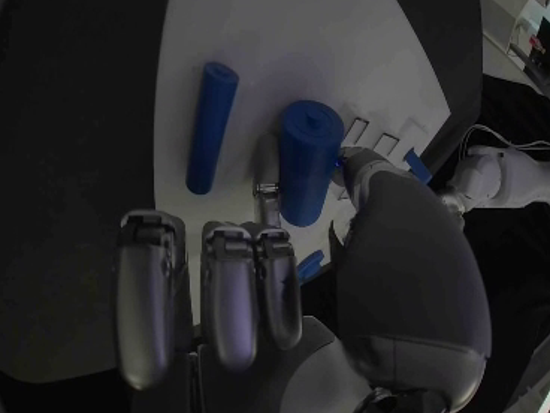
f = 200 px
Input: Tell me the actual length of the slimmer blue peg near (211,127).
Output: Approximately 1.9 inches.
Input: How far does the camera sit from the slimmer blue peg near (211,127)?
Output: Approximately 2.8 inches.
